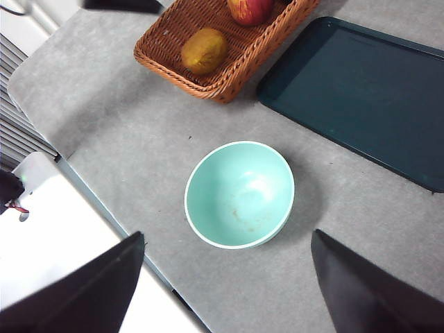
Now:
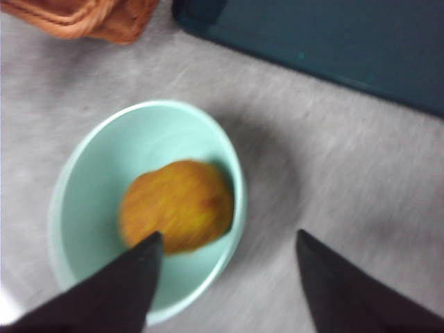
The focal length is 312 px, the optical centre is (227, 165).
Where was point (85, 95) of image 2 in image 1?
[191, 129]
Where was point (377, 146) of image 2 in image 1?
[369, 186]
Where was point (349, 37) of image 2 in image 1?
[361, 125]
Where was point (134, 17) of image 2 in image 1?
[233, 90]
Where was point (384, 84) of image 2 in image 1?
[376, 154]
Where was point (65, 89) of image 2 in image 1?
[177, 123]
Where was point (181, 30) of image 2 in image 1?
[259, 102]
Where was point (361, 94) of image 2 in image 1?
[363, 157]
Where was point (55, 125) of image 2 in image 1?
[167, 144]
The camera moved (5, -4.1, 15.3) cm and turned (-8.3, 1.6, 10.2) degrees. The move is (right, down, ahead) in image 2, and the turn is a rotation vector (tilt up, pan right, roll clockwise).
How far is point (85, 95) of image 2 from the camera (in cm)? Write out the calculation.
Same point in image 1: (191, 129)
Lens distortion: small
With the camera's turn undone = (191, 129) rotated by (8.3, -1.6, -10.2) degrees = (171, 90)
Parallax in x = 171 - 85 = 86 px
Pixels from centre = 171 - 227 = -56 px
Depth = (focal length · move right - pixels from centre · move ahead) / parallax = (312 · 5 - (-56) · 15.3) / 86 = (1560 - (-856.8)) / 86 = 2416.8 / 86 = 28.1 cm
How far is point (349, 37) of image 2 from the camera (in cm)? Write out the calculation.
Same point in image 1: (361, 125)
Lens distortion: small
With the camera's turn undone = (361, 125) rotated by (8.3, -1.6, -10.2) degrees = (342, 56)
Parallax in y = 56 - 37 = 19 px
Pixels from centre = 56 - 165 = -109 px
Depth = (focal length · move down - pixels from centre · move ahead) / parallax = (312 · (-4.1) - (-109) · 15.3) / 19 = (-1279.2 - (-1667.7)) / 19 = 388.5 / 19 = 20.4 cm
